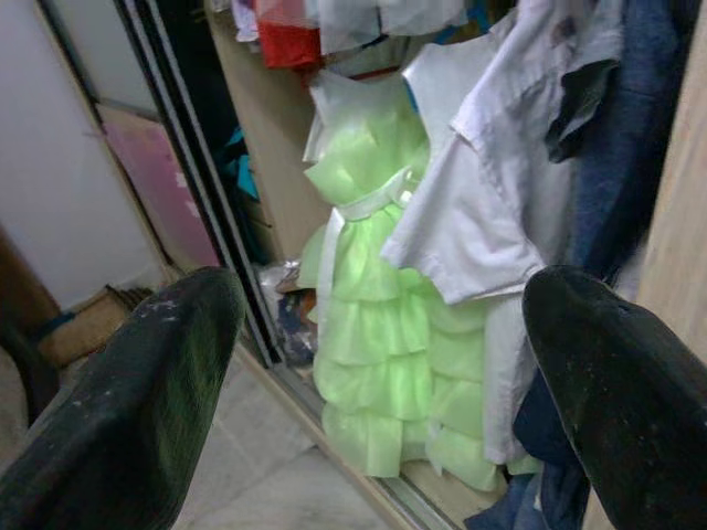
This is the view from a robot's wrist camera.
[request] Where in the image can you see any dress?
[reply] [375, 331]
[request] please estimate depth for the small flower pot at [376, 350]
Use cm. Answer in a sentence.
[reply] I can't see the small flower pot here.
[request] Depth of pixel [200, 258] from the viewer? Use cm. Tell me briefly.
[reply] Roughly 108.5 cm.
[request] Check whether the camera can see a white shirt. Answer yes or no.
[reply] yes
